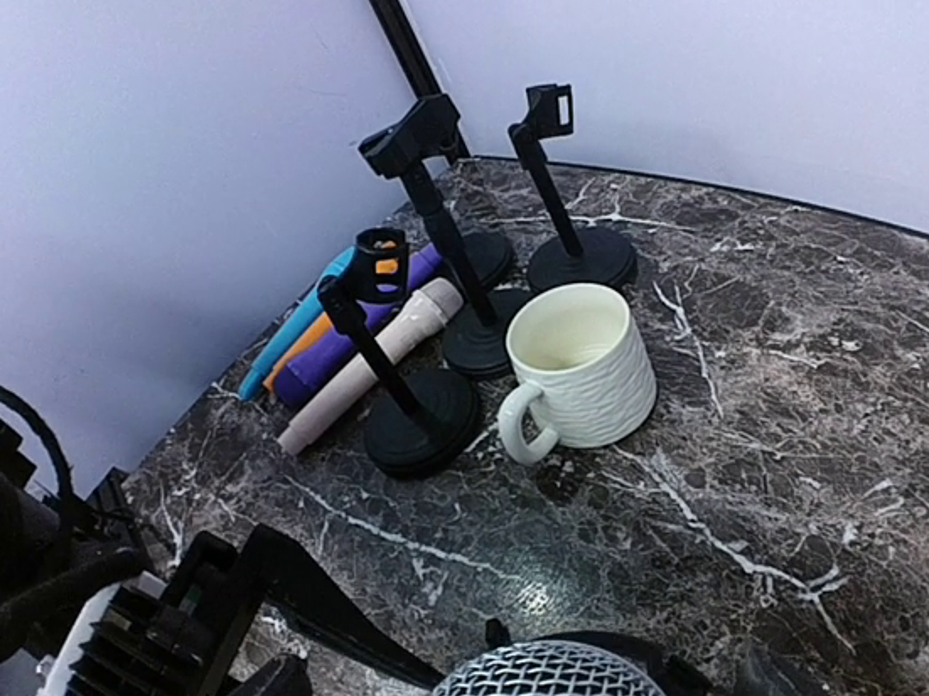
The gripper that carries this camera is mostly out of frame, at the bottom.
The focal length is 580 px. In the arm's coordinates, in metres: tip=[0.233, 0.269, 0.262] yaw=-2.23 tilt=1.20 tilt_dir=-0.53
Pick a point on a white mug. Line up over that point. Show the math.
White mug: pixel (609, 400)
Spot straight below the gripper: (526, 690)
Gap right in the image ≈ -0.003 m
Gap up in the image ≈ 0.239 m
Image right, in the arm's axes = (cos(yaw), sin(yaw)) = (cos(-2.23), sin(-2.23)) = (-0.612, -0.790)
Image up, in the arm's axes = (-sin(yaw), cos(yaw)) = (0.790, -0.612)
Move = gap right * image right + gap up * image up = -0.003 * (-0.612, -0.790) + 0.239 * (0.790, -0.612) = (0.191, -0.144) m
Target = tip + move = (0.233, 0.269) + (0.191, -0.144) = (0.424, 0.125) m
Length of the move = sqrt(0.191^2 + (-0.144)^2) = 0.239 m
Already lined up (within 0.02 m)? 0.239 >= 0.02, so no
